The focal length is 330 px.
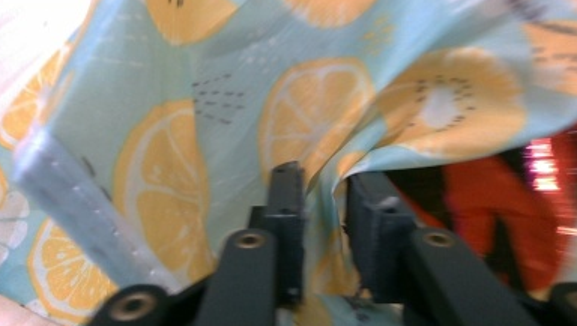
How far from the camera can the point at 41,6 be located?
223 millimetres

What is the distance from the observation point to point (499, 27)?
0.312 feet

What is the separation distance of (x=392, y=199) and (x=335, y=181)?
0.03 metres

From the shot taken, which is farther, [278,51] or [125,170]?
[278,51]

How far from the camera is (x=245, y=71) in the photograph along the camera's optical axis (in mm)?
126

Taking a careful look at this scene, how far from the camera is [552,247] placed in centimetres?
11.9

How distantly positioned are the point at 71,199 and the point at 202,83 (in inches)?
2.49

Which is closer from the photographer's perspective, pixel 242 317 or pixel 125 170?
pixel 242 317

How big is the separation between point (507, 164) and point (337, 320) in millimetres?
98

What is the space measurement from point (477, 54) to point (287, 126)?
0.07m

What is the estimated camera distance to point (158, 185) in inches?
3.89

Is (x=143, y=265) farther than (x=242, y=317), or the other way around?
(x=143, y=265)

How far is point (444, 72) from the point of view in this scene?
0.11m

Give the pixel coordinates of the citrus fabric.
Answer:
[227,104]

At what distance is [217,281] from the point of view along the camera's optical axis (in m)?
0.06

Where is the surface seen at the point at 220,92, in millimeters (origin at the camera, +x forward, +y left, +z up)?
(126, 26, 27)

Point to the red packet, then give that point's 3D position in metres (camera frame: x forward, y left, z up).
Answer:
(498, 203), at (0.130, -0.086, -0.017)

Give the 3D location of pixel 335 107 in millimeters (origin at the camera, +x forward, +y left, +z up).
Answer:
(122, -18, 21)

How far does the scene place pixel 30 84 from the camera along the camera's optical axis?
0.659 feet
